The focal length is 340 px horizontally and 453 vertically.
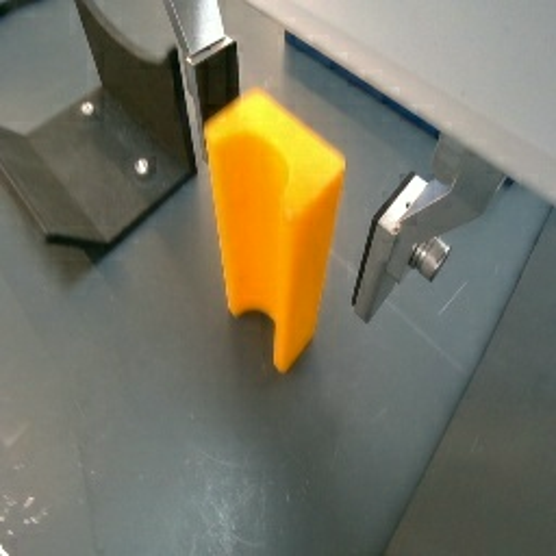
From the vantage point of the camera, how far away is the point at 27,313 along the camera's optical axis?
20.6cm

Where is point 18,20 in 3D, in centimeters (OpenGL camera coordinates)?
(-26.4, 20.1, -35.1)

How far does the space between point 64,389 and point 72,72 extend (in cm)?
24.0

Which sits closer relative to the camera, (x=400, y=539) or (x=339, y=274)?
(x=400, y=539)

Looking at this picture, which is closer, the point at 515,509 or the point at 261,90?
the point at 515,509

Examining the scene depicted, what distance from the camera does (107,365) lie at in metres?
0.193

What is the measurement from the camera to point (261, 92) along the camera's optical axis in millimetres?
302

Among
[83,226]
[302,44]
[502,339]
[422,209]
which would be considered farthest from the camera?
[302,44]

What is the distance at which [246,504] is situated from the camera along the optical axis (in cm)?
16.4

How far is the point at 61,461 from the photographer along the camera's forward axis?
17.1cm

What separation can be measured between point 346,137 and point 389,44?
0.217m

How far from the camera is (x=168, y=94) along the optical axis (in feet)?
0.715

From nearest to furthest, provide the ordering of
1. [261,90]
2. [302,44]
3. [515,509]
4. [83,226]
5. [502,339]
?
[515,509]
[502,339]
[83,226]
[261,90]
[302,44]

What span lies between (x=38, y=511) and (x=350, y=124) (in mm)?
283

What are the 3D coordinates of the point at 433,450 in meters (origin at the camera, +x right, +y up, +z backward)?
(0.084, -0.068, -0.176)

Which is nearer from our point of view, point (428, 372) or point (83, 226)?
point (428, 372)

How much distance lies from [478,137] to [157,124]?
23.3 centimetres

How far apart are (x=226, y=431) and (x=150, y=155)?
16.7cm

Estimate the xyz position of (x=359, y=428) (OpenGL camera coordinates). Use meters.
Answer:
(0.047, -0.060, -0.180)

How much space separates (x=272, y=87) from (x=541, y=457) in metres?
0.273

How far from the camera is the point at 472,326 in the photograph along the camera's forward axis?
0.206 meters

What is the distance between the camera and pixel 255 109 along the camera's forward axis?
5.18 inches

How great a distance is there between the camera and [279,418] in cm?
18.2
